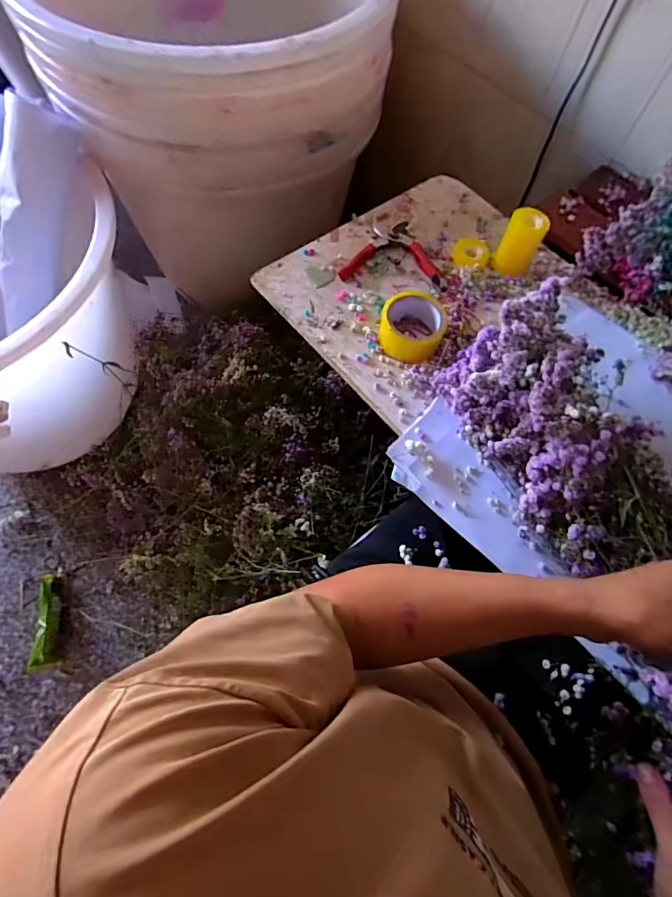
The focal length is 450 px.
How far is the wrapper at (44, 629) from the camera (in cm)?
101.0
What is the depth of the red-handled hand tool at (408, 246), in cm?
76.8
